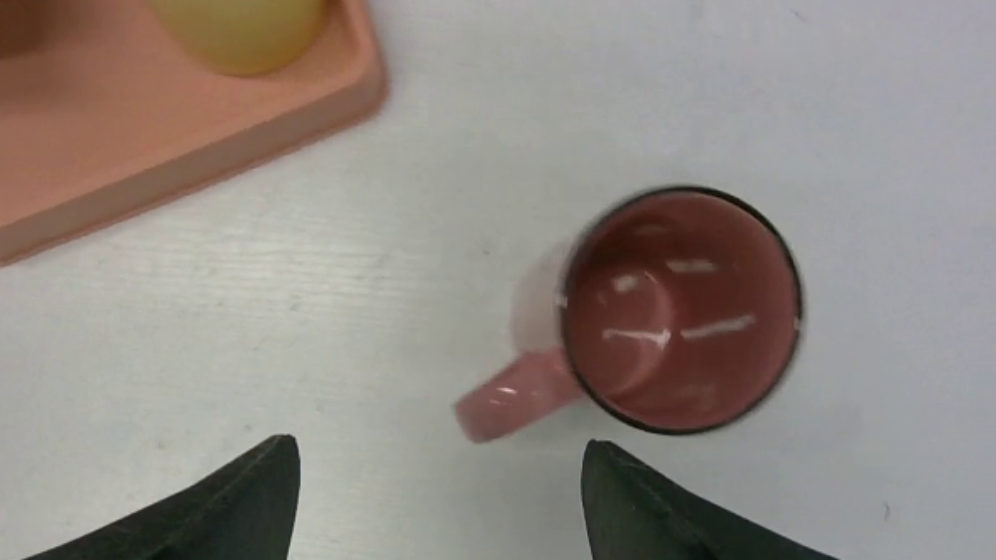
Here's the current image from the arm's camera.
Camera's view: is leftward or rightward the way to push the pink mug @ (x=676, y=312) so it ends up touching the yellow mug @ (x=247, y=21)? Leftward.
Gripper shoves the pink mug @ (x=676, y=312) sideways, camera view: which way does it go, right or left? Right.
